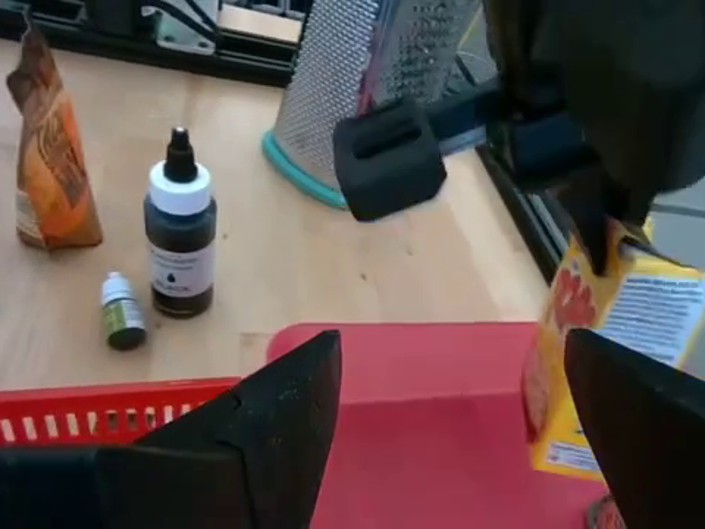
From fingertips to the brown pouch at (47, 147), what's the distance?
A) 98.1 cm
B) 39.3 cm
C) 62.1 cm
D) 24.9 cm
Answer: D)
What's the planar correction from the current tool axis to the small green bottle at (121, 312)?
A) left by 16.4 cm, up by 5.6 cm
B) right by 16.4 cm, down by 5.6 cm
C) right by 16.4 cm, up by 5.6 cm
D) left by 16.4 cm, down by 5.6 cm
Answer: D)
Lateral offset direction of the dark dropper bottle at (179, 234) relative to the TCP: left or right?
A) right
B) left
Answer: B)
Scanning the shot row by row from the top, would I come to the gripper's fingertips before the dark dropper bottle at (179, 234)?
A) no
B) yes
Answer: A)
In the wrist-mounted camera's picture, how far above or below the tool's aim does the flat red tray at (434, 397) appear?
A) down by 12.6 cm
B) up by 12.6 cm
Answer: A)
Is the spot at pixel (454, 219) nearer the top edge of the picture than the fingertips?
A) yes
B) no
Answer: A)
